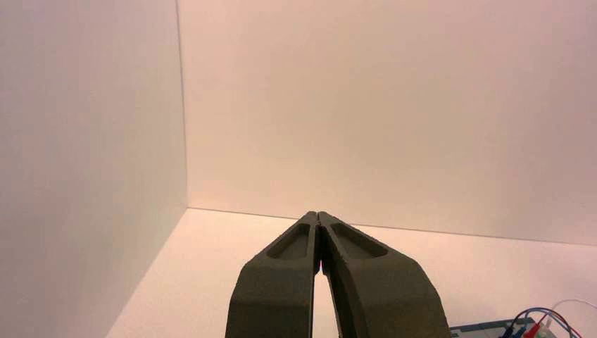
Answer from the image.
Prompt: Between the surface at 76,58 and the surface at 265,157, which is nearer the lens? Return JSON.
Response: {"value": "surface at 76,58"}

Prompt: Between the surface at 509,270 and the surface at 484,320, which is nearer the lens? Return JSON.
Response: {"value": "surface at 484,320"}

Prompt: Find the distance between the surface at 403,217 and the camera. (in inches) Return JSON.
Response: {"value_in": 31}

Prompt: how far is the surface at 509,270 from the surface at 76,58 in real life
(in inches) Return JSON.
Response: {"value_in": 35}

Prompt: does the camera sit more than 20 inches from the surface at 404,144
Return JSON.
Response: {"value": true}

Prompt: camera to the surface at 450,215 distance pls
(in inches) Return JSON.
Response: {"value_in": 31}

